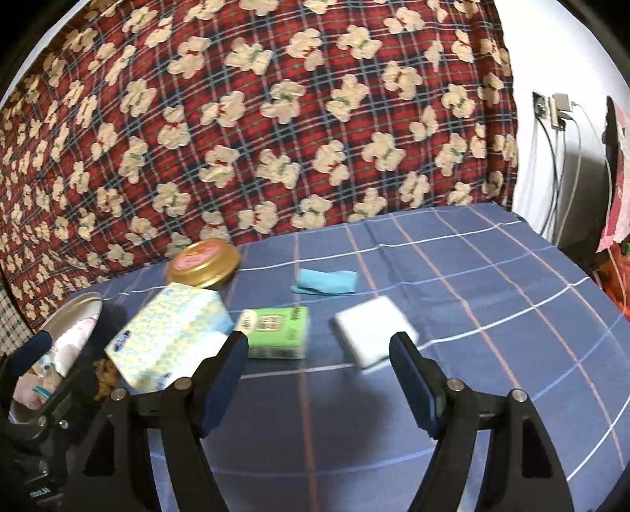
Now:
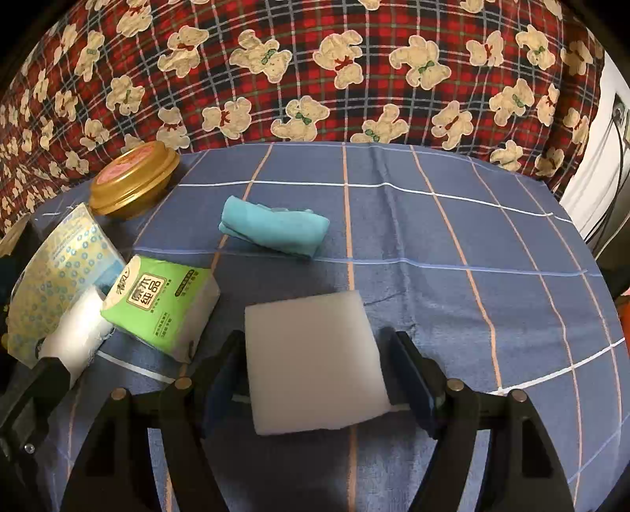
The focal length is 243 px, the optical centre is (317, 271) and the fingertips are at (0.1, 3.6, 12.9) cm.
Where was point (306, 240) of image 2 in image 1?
[348, 284]
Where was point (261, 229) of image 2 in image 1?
[323, 283]
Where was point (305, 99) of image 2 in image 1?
[313, 197]
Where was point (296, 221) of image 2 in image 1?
[340, 275]
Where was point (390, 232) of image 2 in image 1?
[391, 271]
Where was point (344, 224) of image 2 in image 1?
[363, 274]
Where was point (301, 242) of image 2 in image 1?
[346, 285]
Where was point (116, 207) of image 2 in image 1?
[204, 285]
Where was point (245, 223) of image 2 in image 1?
[313, 281]
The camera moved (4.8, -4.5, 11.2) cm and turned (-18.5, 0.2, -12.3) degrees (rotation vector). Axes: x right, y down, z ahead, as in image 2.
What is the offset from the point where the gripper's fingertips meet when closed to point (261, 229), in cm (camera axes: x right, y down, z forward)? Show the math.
Match in image 1: (323, 283)
Lens distortion: small
Without the rotation = (323, 283) rotated by (18.5, -0.2, 12.3) degrees = (328, 204)
Parallax in x = 328 - 261 = 67 px
Pixels from centre = 328 - 317 = 11 px
Depth = (focal length × move right - pixels from centre × move ahead) / parallax = (243 × 4.8 - 11 × 11.2) / 67 = (1166.4 - 123.2) / 67 = 1043.2 / 67 = 15.6 cm
Right of the camera = (x - centre x) × depth / focal length = (261 - 317) × 15.6 / 243 = -3.6 cm
Down from the camera = (y - centre y) × depth / focal length = (229 - 271) × 15.6 / 243 = -2.7 cm
Offset = (right, down, depth) - fingertips = (-3.6, -2.7, 15.6) - (0.1, 3.6, 12.9) = (-3.7, -6.3, 2.7) cm
Between the fingers? no
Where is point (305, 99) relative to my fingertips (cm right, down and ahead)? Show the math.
Match in image 1: (313, 197)
Lens distortion: too large to triangulate
Estimated depth ≈ 24.0 cm
Right of the camera ≈ -1.5 cm
Down from the camera ≈ -20.8 cm
Offset = (right, down, depth) - fingertips = (-1.5, -20.8, 24.0) - (0.1, 3.6, 12.9) = (-1.6, -24.4, 11.1) cm
Between the fingers? no
